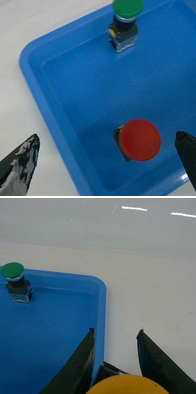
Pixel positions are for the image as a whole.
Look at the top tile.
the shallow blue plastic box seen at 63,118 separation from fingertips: 5 inches
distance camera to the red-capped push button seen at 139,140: 6 inches
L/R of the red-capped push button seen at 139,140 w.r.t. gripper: right
